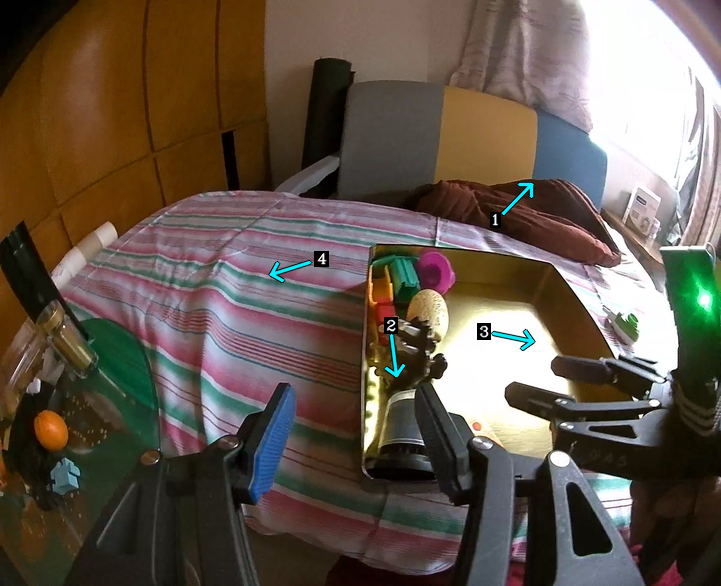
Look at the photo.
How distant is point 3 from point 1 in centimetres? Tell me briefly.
Close to 57.4 centimeters.
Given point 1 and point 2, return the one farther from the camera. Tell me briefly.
Farther: point 1
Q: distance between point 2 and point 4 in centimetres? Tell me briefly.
Just about 24.3 centimeters.
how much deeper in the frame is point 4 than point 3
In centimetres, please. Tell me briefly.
Roughly 8.6 centimeters farther from the camera.
